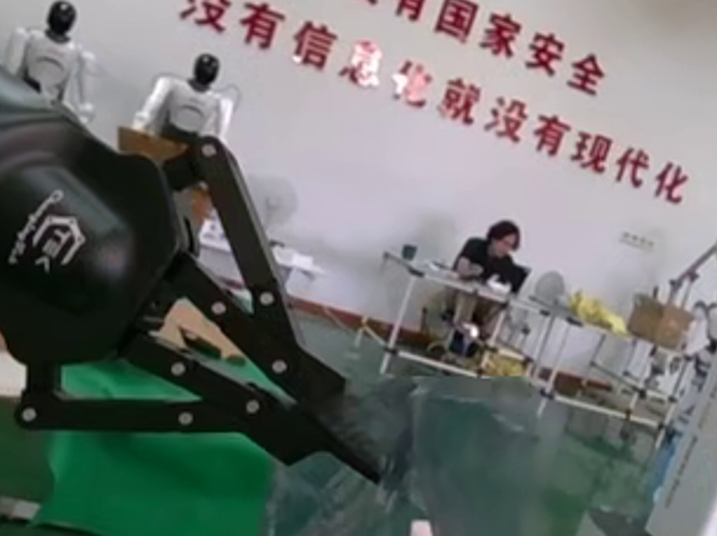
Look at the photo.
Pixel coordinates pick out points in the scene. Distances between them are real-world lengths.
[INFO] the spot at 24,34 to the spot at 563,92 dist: 3.75 m
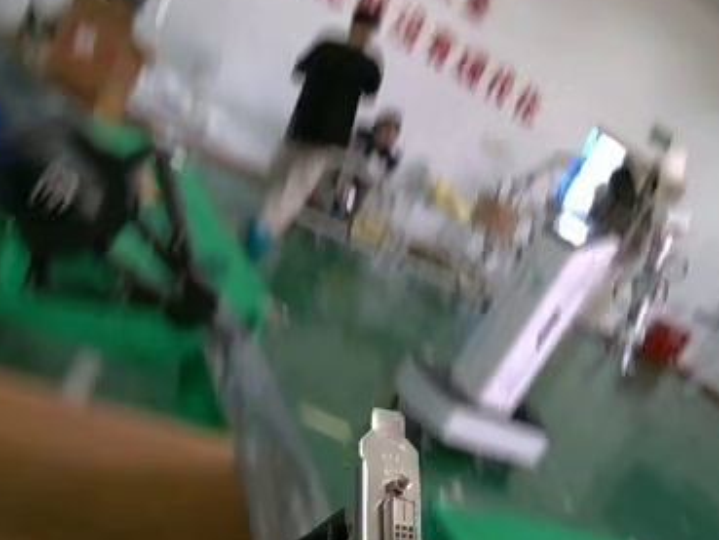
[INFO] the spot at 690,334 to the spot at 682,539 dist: 4.50 m
